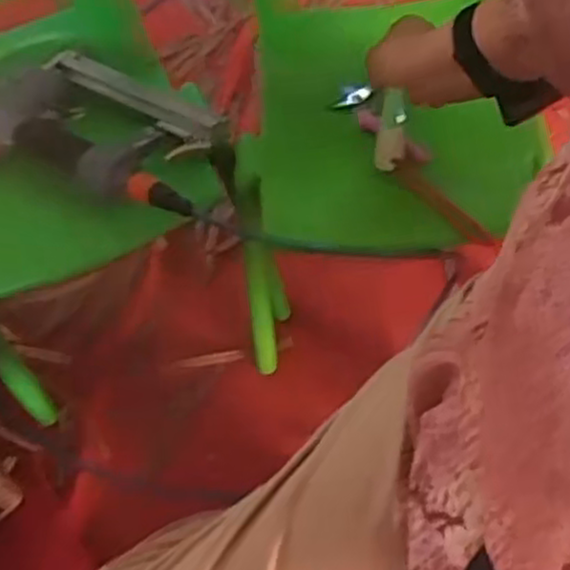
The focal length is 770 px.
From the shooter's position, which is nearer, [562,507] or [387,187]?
[562,507]

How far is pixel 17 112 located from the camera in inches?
31.62

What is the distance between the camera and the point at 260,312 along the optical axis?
0.917 metres

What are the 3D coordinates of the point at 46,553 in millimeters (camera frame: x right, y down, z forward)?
(-258, 292, 902)

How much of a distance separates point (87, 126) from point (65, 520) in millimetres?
441

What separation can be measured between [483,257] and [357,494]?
40.7 cm

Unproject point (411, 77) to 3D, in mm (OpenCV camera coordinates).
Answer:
(105, -170, 613)

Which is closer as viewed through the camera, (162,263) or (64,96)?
(64,96)

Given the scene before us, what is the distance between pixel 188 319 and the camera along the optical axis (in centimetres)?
103.4

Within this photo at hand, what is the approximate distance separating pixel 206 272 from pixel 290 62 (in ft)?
1.121

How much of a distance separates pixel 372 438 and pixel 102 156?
462 millimetres

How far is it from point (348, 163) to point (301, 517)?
46.9 cm

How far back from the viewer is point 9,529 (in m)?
0.891

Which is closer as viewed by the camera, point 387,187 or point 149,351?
point 387,187

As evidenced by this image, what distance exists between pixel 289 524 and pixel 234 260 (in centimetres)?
71.5

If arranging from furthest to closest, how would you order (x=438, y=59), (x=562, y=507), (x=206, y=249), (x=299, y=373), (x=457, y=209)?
(x=206, y=249) > (x=299, y=373) > (x=457, y=209) > (x=438, y=59) > (x=562, y=507)

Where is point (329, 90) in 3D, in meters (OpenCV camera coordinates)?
(0.052, -0.220, 0.853)

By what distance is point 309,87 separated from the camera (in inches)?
33.62

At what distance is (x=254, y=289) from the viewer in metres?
0.893

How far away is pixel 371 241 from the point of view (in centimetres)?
73.1

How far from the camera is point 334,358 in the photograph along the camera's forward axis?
3.202ft

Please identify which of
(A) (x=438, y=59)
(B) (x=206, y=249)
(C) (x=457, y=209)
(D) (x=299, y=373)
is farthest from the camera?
(B) (x=206, y=249)

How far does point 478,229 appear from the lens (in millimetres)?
750
